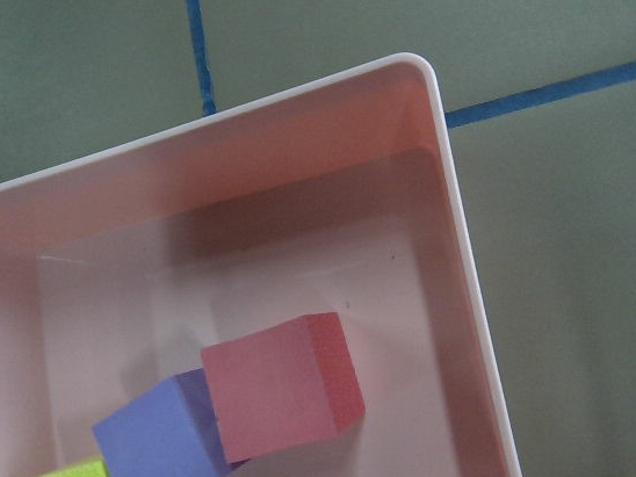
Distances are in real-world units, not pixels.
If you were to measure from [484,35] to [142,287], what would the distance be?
0.276 m

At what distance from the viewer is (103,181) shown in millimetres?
300

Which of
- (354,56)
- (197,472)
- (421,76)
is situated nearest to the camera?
(421,76)

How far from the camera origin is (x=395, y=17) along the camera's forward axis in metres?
0.340

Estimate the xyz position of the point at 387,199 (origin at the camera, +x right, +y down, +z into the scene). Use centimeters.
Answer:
(4.2, -2.4, 32.6)

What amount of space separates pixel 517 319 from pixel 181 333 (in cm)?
21.3

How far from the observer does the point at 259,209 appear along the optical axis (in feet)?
1.158

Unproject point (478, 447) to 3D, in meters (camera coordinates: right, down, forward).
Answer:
(0.089, 0.116, 0.295)

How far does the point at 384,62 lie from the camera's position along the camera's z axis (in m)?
0.228

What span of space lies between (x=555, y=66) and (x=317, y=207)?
0.161 meters

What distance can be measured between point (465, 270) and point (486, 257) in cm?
10.3

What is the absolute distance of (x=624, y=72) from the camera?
29.5 cm

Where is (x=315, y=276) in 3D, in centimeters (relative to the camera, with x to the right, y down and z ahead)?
(-0.2, 2.4, 33.6)

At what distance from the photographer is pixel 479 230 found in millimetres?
309

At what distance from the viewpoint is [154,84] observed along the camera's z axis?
1.289 ft

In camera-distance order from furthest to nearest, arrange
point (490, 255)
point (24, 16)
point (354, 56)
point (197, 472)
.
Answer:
point (24, 16) → point (354, 56) → point (490, 255) → point (197, 472)

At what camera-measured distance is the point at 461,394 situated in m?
0.301

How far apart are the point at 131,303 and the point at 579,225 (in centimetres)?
29.1

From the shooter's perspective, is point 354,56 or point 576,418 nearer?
point 576,418

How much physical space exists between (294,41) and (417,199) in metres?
0.138

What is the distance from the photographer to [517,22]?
0.316 metres

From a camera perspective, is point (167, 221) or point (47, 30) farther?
point (47, 30)

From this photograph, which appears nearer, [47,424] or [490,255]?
[490,255]
